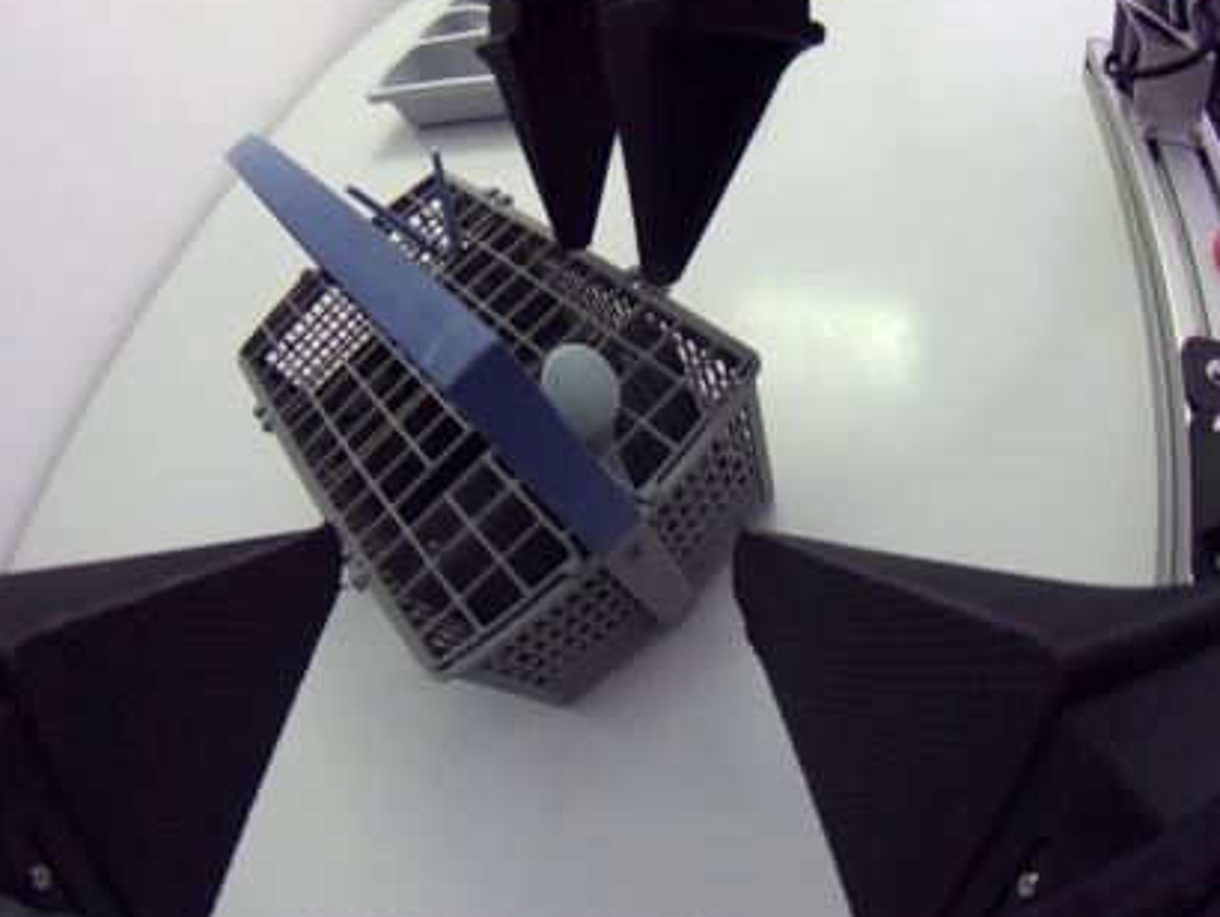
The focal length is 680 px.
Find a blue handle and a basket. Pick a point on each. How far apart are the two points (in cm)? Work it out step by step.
Blue handle: at (438, 334), depth ≈ 14.5 cm
Basket: at (519, 611), depth ≈ 20.6 cm
Gap across the image ≈ 8.6 cm
Depth gap = 20.6 - 14.5 = 6.1 cm
Distance = sqrt(gap across the image^2 + depth gap^2) = sqrt(8.6^2 + 6.1^2) = 10.5 cm
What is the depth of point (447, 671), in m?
0.202
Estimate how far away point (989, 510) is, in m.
0.255
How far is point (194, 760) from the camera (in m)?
0.060
